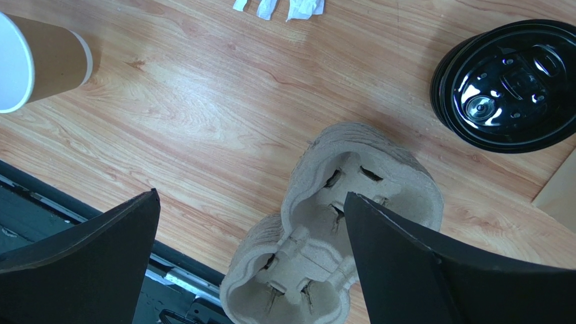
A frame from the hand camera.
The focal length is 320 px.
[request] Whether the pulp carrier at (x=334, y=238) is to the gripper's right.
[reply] yes
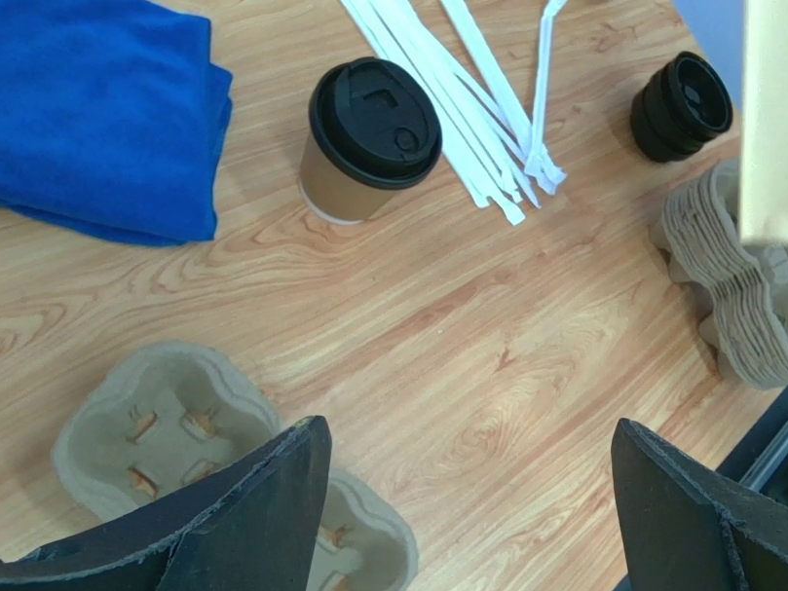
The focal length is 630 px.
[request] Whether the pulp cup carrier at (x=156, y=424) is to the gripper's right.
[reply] no
